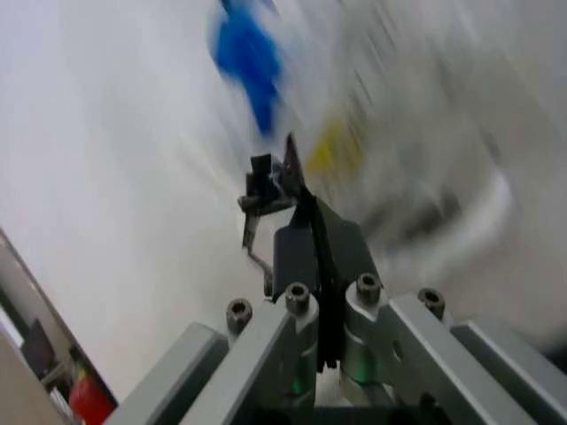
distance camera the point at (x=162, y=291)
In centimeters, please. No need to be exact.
Somewhere near 60 cm.
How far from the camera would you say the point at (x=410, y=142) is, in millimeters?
About 354 mm.
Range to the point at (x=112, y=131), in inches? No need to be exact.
21 in.
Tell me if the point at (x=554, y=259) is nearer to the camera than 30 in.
Yes
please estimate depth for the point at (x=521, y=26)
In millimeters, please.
Its depth is about 303 mm.
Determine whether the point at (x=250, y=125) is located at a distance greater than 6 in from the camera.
Yes
